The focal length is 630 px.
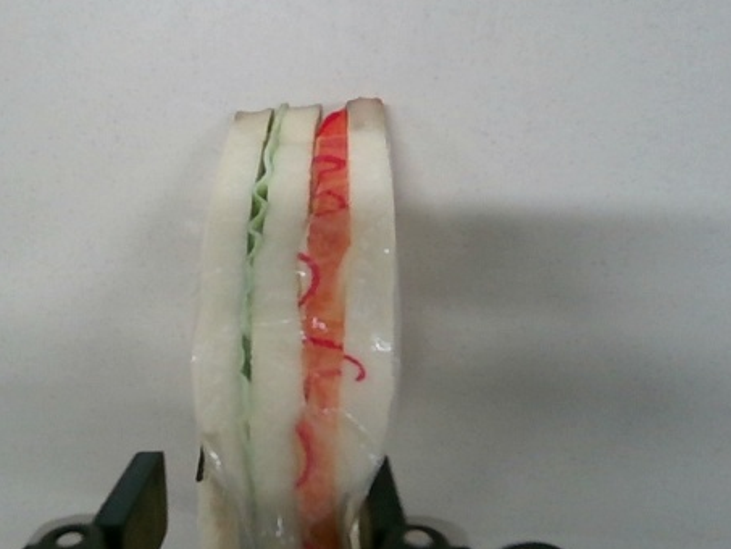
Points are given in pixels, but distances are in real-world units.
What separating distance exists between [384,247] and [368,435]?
43 millimetres

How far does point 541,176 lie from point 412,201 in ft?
0.132

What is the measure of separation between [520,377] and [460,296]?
36mm

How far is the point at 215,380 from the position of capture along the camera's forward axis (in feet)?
0.452

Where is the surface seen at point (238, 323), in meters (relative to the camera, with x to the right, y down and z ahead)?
(-0.029, 0.011, 0.142)

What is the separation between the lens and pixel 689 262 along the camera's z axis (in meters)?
0.207

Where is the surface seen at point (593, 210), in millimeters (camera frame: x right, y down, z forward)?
(71, -20, 203)

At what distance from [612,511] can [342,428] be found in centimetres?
14.3

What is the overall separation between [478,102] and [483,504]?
14.0cm

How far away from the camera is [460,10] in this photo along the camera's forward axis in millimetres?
187

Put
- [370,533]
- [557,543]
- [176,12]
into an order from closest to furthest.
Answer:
[370,533] → [176,12] → [557,543]

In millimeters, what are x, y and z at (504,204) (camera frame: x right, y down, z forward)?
(43, -22, 202)

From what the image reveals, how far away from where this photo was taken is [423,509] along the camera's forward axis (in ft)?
0.756

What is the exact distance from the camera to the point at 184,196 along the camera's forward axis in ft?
0.659

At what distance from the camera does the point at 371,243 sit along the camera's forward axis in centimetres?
14.9

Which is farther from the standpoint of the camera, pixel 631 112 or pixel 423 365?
pixel 423 365

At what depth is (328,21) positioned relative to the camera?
0.188 metres

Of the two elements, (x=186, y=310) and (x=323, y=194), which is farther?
(x=186, y=310)

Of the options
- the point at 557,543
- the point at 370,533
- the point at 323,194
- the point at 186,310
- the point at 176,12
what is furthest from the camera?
the point at 557,543

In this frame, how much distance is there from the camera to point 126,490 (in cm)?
13.0

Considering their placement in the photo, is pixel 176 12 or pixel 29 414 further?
pixel 29 414

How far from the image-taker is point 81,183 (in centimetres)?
20.0

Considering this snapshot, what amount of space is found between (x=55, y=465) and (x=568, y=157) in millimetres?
212
